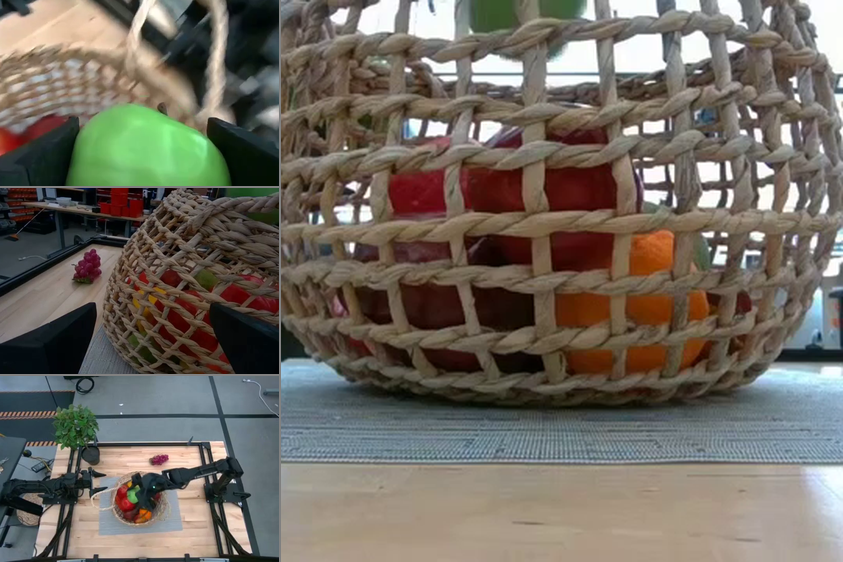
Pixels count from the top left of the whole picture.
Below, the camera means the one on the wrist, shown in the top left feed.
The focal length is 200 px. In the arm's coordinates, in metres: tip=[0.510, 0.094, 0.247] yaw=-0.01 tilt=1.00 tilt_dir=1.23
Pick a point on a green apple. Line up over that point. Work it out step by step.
Green apple: pixel (144, 157)
Where the gripper would land: (147, 124)
Offset right in the image ≈ -0.016 m
Offset up in the image ≈ -0.024 m
Image right, in the arm's axes = (cos(yaw), sin(yaw)) = (cos(-0.01), sin(-0.01)) = (1.000, -0.010)
Image up, in the arm's axes = (-sin(yaw), cos(yaw)) = (0.010, 1.000)
Move = offset right * image right + offset up * image up = -0.016 * (1.000, -0.010) + (-0.024) * (0.010, 1.000) = (-0.016, -0.024) m
Goal = tip + move = (0.510, 0.094) + (-0.016, -0.024) = (0.494, 0.070) m
Length of the move = sqrt((-0.016)^2 + (-0.024)^2) = 0.029 m
Already lined up (within 0.02 m)? 0.029 >= 0.02, so no
